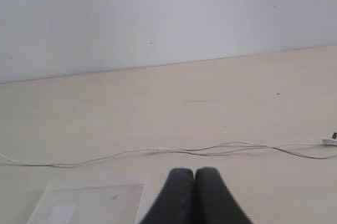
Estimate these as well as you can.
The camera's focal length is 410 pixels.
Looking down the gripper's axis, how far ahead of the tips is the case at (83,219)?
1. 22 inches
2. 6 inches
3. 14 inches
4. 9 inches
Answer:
4
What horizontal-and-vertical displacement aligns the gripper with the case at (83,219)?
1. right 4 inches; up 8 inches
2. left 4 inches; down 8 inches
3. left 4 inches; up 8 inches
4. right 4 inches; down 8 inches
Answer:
2
